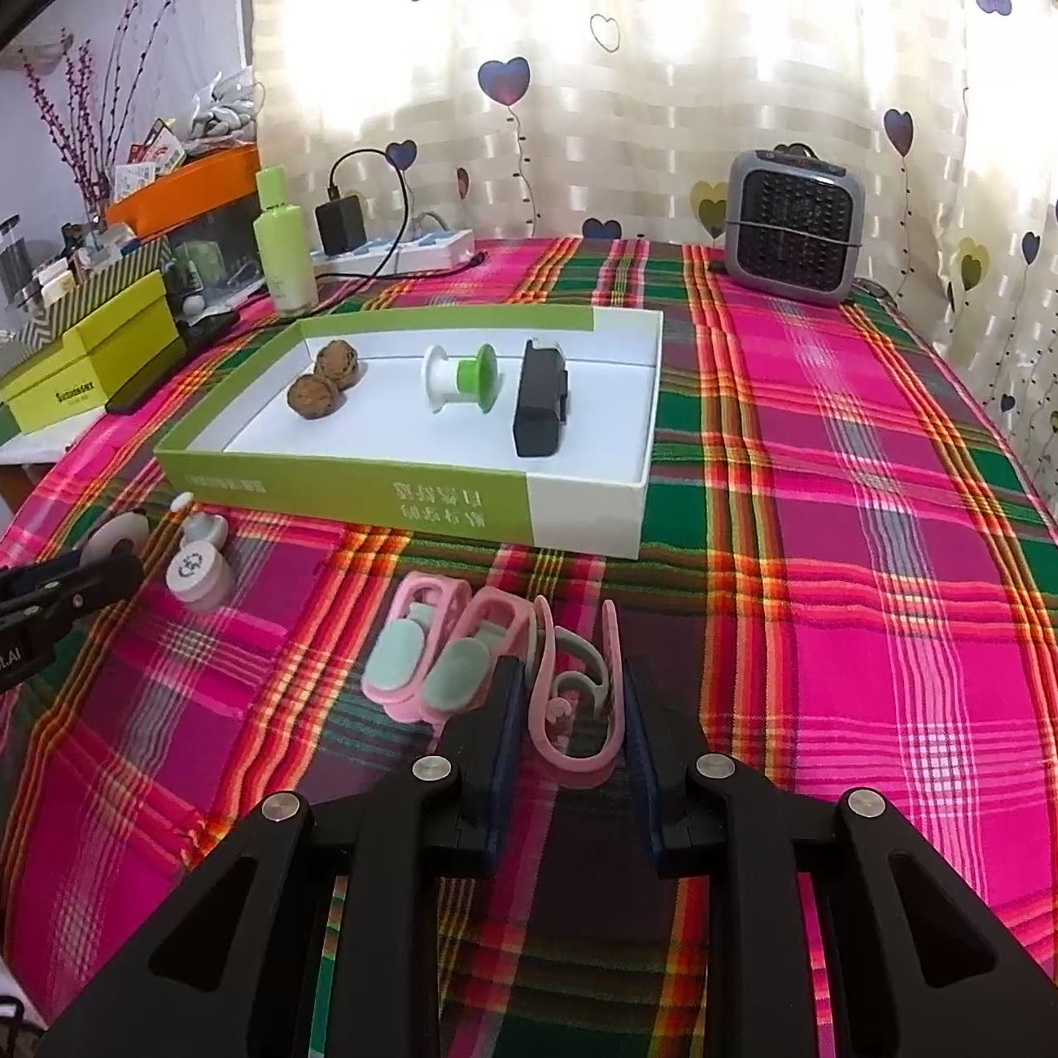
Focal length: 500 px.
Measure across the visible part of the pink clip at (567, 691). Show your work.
Actual size ≈ 2.0 cm
Endpoints: (533, 690), (621, 695)
Size in pixels = √((621 − 533)² + (695 − 690)²) = 88 px
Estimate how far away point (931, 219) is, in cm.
34.9
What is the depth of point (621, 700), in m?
0.10
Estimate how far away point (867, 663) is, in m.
0.14
